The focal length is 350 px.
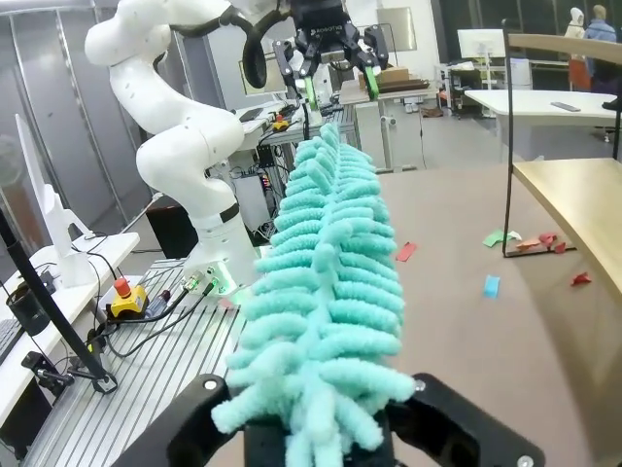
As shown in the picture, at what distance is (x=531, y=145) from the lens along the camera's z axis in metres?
2.532

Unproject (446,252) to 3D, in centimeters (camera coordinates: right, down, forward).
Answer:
(22.5, 1.7, 55.6)

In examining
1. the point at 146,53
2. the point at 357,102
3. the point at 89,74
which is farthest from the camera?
the point at 89,74

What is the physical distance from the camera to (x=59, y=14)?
237.3cm

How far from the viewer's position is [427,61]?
5.316m

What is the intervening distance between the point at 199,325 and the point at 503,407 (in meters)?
0.629

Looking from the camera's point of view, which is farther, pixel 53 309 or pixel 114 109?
pixel 114 109

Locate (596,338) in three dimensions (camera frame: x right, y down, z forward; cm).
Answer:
(36.6, 12.3, 33.0)

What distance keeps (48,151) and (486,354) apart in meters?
3.723

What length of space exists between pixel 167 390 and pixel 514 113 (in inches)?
62.87

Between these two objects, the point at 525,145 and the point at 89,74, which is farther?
the point at 89,74

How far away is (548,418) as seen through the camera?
0.273m

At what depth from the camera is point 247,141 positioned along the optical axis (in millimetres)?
2176

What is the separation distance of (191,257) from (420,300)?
0.558 m

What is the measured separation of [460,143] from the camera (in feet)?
11.766

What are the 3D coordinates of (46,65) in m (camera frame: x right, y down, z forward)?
(-2.636, -1.751, 2.413)

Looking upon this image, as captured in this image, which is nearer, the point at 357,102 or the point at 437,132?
the point at 357,102

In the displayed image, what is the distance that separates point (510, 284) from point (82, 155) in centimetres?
389.2

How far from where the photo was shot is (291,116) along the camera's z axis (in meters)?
2.301

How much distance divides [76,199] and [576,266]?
389.2 cm

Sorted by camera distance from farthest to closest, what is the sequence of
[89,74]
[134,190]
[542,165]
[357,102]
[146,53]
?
1. [134,190]
2. [89,74]
3. [357,102]
4. [146,53]
5. [542,165]

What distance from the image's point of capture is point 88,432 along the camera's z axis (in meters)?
0.514

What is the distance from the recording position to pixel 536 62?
4.486m
